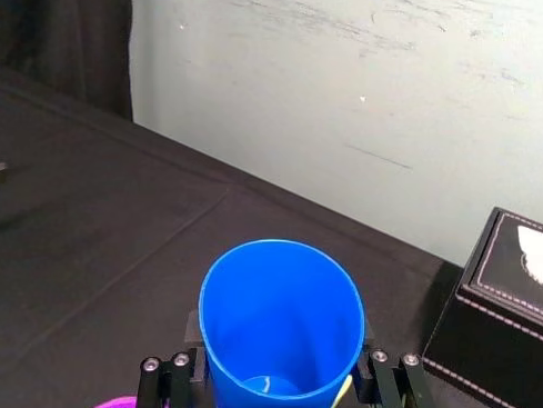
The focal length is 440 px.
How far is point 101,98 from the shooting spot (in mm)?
886

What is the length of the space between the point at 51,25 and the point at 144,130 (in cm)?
37.5

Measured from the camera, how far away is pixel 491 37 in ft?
1.92

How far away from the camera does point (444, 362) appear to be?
1.150 feet

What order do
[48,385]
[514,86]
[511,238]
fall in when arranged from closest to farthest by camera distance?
[48,385] < [511,238] < [514,86]

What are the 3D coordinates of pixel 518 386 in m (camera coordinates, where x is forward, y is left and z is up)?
(0.322, -0.175, -0.129)

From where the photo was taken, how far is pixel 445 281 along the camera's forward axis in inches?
17.88

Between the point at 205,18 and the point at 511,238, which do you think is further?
the point at 205,18

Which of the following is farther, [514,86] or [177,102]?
[177,102]

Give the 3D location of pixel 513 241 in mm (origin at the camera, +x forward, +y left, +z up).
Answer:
(361, -194, -30)

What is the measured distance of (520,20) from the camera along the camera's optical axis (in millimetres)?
561

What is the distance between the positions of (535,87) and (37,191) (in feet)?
2.10

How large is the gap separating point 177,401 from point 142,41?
937mm

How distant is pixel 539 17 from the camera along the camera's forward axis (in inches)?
21.61

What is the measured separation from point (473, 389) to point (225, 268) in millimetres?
270

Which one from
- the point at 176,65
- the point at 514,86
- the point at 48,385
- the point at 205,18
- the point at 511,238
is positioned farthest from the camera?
the point at 176,65

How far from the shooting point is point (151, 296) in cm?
38.9

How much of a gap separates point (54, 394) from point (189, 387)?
0.21 metres

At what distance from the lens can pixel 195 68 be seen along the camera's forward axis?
0.89m

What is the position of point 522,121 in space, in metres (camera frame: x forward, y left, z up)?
(0.611, -0.343, 0.113)

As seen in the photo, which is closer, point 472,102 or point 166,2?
point 472,102

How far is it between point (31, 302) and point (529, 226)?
429 mm

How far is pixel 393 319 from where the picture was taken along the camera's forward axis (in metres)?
0.40
